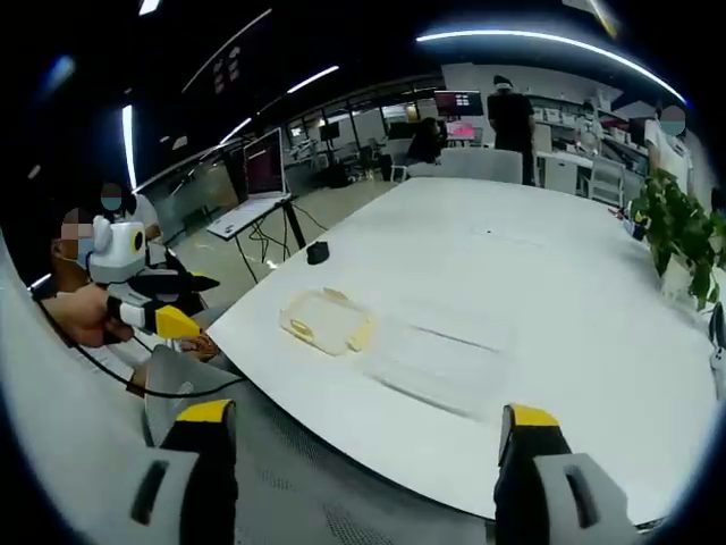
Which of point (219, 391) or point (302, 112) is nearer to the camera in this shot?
point (219, 391)

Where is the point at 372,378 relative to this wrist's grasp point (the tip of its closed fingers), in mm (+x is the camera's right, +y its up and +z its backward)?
(1, -71, -186)

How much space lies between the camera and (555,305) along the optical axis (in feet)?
1.054

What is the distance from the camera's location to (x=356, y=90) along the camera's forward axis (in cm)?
370.1

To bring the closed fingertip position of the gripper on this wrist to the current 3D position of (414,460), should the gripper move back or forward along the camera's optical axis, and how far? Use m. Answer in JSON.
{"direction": "forward", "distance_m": 0.082}

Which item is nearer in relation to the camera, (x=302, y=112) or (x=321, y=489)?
(x=321, y=489)

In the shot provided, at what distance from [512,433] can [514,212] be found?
0.767m

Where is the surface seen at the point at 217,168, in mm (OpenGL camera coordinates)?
(-3246, 2635, -4092)

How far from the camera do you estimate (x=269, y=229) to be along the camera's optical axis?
3.230 m

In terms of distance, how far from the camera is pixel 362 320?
411 mm

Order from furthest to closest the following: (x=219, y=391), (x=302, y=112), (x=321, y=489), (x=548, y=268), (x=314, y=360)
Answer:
1. (x=302, y=112)
2. (x=548, y=268)
3. (x=314, y=360)
4. (x=219, y=391)
5. (x=321, y=489)

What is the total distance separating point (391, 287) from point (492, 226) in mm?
368

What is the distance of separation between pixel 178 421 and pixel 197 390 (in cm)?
24.5

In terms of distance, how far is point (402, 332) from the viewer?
1.218 ft

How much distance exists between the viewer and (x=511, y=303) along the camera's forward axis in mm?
357

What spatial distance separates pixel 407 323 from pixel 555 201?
83.0cm

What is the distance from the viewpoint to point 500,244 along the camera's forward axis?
0.505m

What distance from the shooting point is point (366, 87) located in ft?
11.939

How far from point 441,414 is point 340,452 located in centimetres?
13.1

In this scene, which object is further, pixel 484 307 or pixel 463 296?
pixel 463 296

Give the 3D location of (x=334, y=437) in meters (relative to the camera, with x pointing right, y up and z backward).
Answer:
(-0.037, -0.185, -0.252)

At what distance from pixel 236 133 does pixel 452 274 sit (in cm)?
552.4

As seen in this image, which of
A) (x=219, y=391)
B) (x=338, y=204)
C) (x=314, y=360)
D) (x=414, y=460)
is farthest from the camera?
(x=338, y=204)

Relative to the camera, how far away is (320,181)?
4.690 meters

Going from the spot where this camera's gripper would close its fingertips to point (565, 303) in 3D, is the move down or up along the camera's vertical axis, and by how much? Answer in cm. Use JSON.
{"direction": "up", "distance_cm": 2.6}

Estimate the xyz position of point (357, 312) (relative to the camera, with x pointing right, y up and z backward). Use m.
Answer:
(-0.010, -0.046, -0.428)

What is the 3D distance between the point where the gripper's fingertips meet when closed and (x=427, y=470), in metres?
0.168
